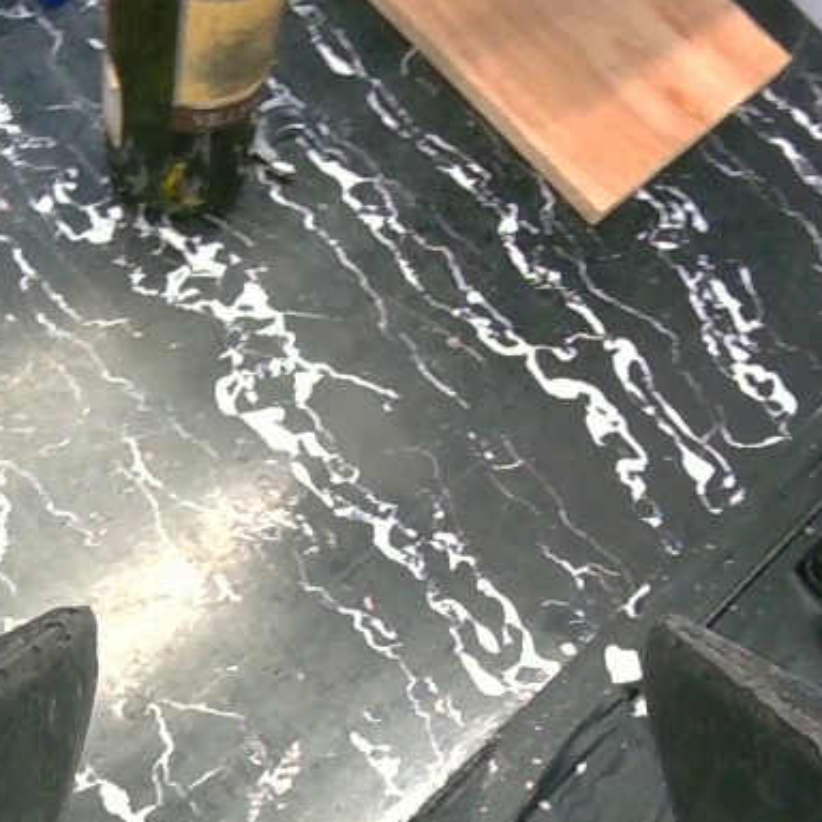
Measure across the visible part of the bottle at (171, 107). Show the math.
True size: about 7.1 cm
Endpoints: (103, 107), (255, 107)
Size in the image = 255 - 103 = 152 px
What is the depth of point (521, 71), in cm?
55.9
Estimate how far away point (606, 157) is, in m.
0.56
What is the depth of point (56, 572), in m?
0.41
